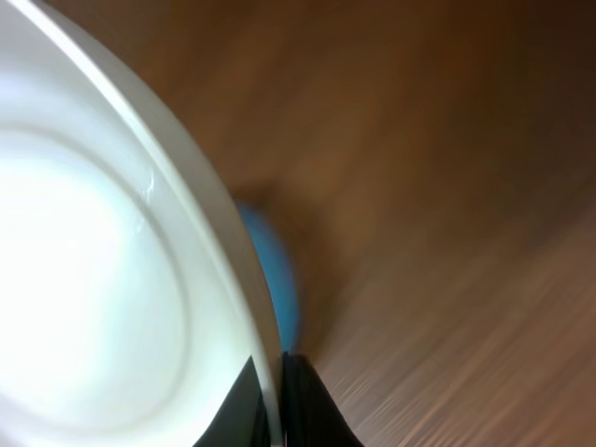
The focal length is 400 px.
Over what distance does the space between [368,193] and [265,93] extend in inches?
6.24

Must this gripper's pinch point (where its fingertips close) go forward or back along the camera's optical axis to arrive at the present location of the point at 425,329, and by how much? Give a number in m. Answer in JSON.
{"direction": "forward", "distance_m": 0.211}

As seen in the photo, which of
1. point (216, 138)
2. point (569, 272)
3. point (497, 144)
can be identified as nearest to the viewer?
point (569, 272)

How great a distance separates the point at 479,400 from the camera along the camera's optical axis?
0.282m

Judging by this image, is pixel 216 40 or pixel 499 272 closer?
pixel 499 272

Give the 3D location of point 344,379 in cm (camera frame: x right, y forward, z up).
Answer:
(3.8, 33.1, -12.7)

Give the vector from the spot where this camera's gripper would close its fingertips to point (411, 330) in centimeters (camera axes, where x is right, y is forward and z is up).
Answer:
(9.0, 21.6, -4.8)

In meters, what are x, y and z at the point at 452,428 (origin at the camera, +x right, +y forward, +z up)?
(0.110, 0.288, -0.146)

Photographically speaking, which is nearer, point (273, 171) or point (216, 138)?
point (273, 171)

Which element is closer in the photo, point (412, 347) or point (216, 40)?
point (412, 347)

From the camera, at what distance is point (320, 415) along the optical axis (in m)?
0.063

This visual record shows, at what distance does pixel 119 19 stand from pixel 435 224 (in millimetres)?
465

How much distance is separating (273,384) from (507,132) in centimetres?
28.9

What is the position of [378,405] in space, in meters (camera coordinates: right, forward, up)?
(0.062, 0.315, -0.142)

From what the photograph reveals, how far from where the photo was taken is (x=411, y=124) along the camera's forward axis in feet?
1.092

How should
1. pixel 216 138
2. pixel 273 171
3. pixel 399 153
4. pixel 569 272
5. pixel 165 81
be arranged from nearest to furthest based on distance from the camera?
pixel 569 272
pixel 399 153
pixel 273 171
pixel 216 138
pixel 165 81

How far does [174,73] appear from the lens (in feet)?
1.594

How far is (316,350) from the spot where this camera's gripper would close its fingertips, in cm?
26.3

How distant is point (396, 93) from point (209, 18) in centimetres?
26.3

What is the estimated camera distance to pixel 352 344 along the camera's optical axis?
0.332 meters

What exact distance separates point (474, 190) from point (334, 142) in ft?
0.417

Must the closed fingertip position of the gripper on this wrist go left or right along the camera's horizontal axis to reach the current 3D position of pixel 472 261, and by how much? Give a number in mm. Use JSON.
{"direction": "right", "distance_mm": 130}

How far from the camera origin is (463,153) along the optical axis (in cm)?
30.9

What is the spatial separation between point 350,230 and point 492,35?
0.187 metres

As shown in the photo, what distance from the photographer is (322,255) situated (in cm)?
35.6

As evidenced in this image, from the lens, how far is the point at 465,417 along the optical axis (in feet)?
0.934

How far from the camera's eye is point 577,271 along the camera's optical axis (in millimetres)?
265
